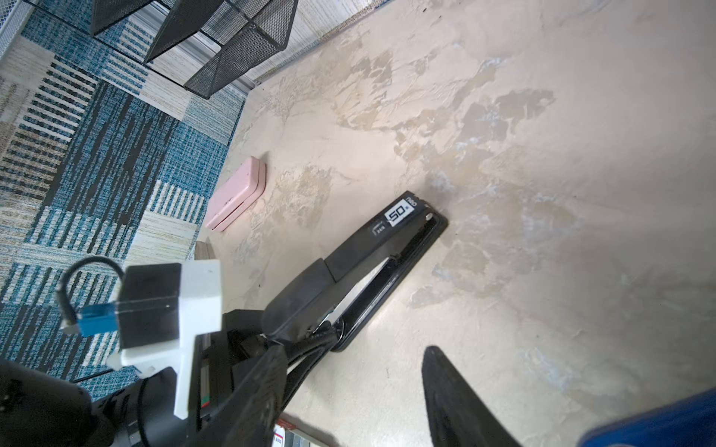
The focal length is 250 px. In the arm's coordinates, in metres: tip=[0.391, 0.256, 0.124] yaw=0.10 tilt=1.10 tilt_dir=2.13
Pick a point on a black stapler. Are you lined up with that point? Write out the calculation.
Black stapler: pixel (372, 248)
Going straight down, the gripper lands at: (454, 358)
Error right in the image ≈ -0.028 m
Error up in the image ≈ 0.065 m
Image right, in the arm's axes = (cos(yaw), sin(yaw)) = (cos(0.10), sin(0.10)) = (0.995, 0.100)
Image up, in the arm's axes = (-sin(yaw), cos(yaw)) = (-0.100, 0.995)
Move = error right × image right + error up × image up = -0.028 × (0.995, 0.100) + 0.065 × (-0.100, 0.995) = (-0.034, 0.062) m
Target = tip + move = (0.391, 0.256) + (-0.034, 0.062) = (0.357, 0.318) m
Distance to move = √((-0.034)² + 0.062²) = 0.071 m
Lined up (within 0.02 m)? 0.071 ≥ 0.02, so no
